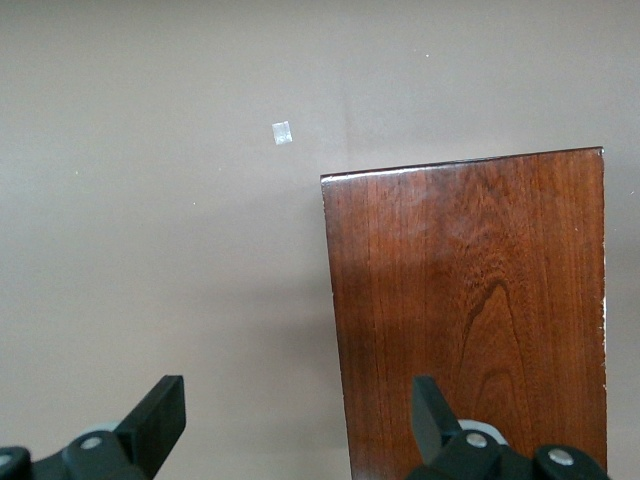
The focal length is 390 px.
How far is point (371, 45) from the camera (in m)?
0.53
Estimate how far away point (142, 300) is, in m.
0.59
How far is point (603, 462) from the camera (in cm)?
38.3
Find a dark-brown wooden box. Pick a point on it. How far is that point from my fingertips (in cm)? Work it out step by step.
Where the fingertips would meet: at (298, 390), depth ≈ 16.4 cm
Dark-brown wooden box: at (470, 311), depth ≈ 36.5 cm
Forward = object depth - fingertip depth = 36.5 - 16.4 = 20.1 cm
Right of the fingertips ≈ 15.0 cm
Down from the fingertips ≈ 0.1 cm
Straight-line distance = √(forward² + right² + down²) = √(20.1² + 15.0² + 0.1²) = 25.1 cm
